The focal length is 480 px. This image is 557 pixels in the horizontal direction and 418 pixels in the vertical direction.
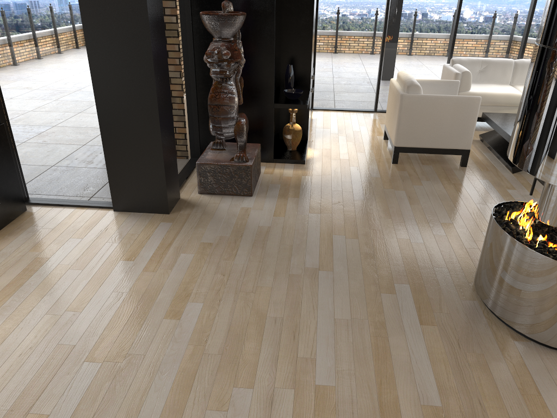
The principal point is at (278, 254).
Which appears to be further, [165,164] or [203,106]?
[203,106]

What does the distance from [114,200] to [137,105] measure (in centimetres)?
85

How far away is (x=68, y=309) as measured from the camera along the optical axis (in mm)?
2887

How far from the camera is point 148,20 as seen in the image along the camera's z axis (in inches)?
132

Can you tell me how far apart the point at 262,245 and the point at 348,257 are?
650mm

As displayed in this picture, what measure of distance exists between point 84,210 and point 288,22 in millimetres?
3039

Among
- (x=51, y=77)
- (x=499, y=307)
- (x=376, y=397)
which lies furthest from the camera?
(x=51, y=77)

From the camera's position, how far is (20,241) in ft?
11.9

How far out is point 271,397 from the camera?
231 centimetres

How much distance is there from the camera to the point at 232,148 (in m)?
4.70

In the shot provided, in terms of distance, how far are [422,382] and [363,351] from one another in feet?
1.14

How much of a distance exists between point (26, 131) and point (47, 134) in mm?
174

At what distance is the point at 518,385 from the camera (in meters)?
2.41

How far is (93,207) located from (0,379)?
2.07 metres

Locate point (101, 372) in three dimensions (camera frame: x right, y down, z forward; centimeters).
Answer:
(-90, 60, 243)

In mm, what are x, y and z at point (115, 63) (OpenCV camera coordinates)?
(-1195, -1401, 3512)

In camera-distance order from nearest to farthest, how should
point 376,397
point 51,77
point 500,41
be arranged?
point 376,397 < point 51,77 < point 500,41

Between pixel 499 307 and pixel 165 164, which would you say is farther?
pixel 165 164

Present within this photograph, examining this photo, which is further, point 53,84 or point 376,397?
point 53,84

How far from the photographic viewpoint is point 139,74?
11.6ft

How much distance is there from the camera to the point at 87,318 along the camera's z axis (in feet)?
9.26

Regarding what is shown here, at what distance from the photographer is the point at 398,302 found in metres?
3.01

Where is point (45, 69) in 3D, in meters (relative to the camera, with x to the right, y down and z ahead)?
(-1.78, -1.42, 3.68)
